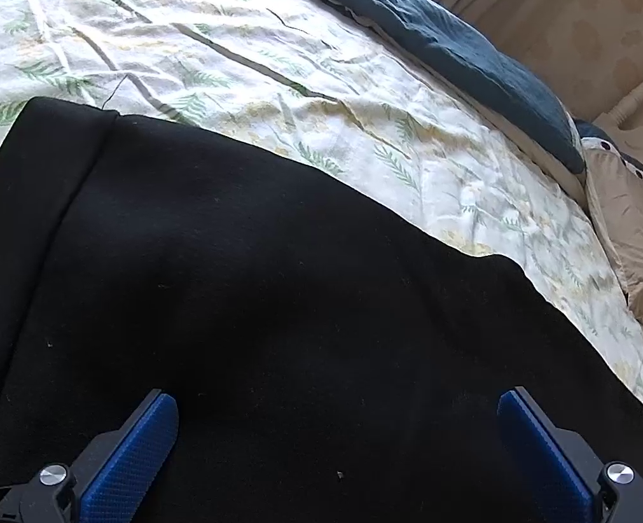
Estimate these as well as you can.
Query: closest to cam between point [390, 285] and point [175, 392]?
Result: point [175, 392]
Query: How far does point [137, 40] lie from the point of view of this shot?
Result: approx. 9.2 in
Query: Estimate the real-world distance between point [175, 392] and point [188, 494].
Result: approx. 1.2 in
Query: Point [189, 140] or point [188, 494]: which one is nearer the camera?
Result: point [188, 494]
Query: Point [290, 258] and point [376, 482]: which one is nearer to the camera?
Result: point [376, 482]
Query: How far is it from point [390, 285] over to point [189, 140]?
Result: approx. 4.4 in
